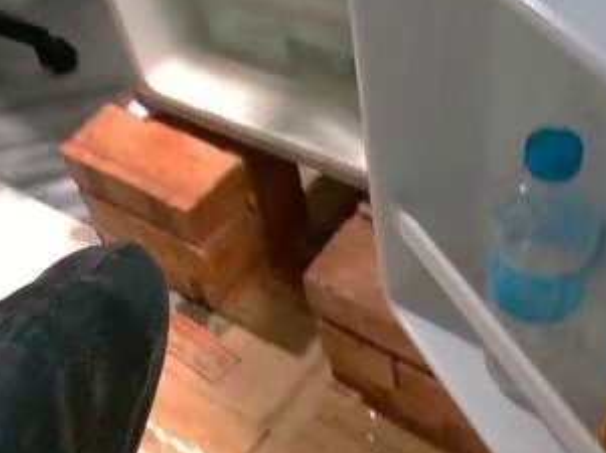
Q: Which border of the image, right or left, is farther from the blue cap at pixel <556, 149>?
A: left
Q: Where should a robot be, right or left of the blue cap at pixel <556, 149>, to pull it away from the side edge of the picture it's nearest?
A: left
